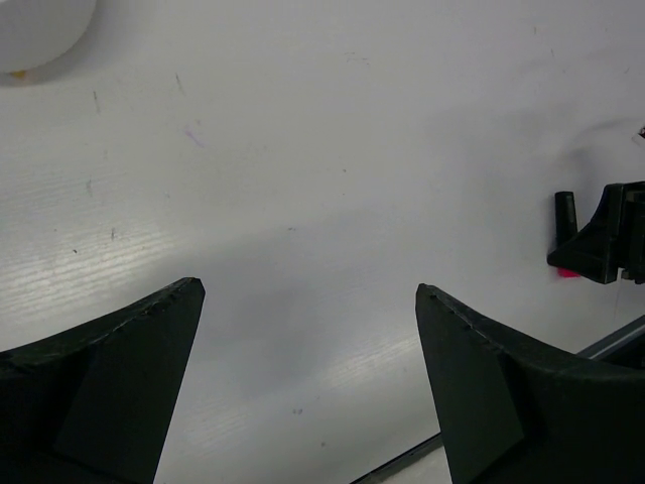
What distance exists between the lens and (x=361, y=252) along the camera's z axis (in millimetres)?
378

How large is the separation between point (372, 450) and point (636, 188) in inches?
14.06

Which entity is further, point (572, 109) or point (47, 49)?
point (572, 109)

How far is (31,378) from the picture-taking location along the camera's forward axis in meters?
0.064

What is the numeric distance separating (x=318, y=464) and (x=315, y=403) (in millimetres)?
54

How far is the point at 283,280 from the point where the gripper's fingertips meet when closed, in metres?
0.201

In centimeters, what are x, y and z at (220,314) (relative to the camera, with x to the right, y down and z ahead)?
(-8.4, 5.6, 32.6)

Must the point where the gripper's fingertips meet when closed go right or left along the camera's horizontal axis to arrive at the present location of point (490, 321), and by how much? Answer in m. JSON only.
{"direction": "right", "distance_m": 0.050}

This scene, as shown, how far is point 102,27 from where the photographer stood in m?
0.305

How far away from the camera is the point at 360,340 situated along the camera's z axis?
37.3 centimetres

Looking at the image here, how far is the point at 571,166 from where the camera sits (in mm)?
496

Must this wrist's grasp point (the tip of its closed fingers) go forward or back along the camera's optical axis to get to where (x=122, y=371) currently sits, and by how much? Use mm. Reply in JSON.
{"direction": "back", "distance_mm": 56}

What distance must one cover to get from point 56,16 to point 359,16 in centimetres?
26.6

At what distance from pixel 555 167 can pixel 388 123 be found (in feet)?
0.789

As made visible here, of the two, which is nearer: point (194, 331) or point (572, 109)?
point (194, 331)

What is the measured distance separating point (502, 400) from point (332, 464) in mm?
326

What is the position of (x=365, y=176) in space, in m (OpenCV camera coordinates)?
(0.041, -0.067, 0.384)

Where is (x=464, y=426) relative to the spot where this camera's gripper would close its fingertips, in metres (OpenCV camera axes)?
(0.041, 0.028, -0.051)

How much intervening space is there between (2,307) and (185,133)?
0.595ft

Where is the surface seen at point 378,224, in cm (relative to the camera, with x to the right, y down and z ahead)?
(5.4, -2.1, 38.7)

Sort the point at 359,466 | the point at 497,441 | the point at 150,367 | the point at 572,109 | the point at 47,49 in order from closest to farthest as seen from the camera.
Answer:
the point at 497,441 < the point at 150,367 < the point at 47,49 < the point at 359,466 < the point at 572,109

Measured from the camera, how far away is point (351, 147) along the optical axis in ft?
1.248

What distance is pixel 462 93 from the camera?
43.6 cm

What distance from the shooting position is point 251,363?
33.3 centimetres

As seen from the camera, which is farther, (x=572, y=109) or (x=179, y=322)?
(x=572, y=109)

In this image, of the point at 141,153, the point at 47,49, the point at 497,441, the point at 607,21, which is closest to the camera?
the point at 497,441

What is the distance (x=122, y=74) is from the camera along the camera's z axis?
30.8 cm
